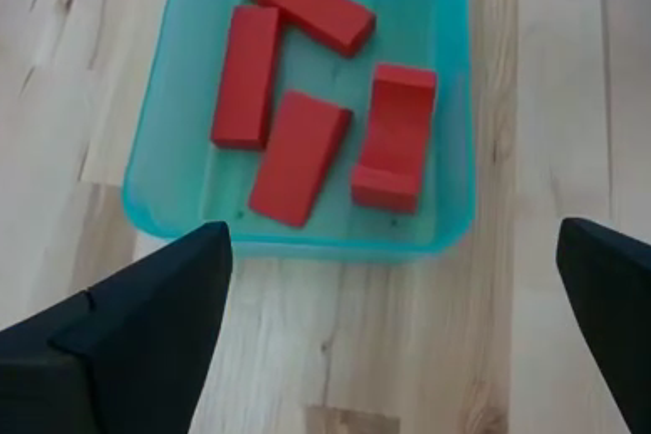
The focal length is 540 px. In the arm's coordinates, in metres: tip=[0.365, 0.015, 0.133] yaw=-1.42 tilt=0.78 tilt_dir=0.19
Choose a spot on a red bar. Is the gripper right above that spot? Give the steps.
Red bar: pixel (335, 20)
Going straight down, the gripper lands at: (383, 329)
Offset right in the image ≈ -0.019 m
Offset up in the image ≈ 0.149 m
Image right, in the arm's axes = (cos(yaw), sin(yaw)) = (cos(-1.42), sin(-1.42)) = (0.150, -0.989)
Image up, in the arm's axes = (-sin(yaw), cos(yaw)) = (0.989, 0.150)
Move = offset right × image right + offset up × image up = -0.019 × (0.150, -0.989) + 0.149 × (0.989, 0.150) = (0.145, 0.041) m
New position = tip + move = (0.365, 0.015) + (0.145, 0.041) = (0.510, 0.056) m
Distance to move = √(0.145² + 0.041²) = 0.151 m
Lined up (within 0.02 m)? 0.151 ≥ 0.02, so no
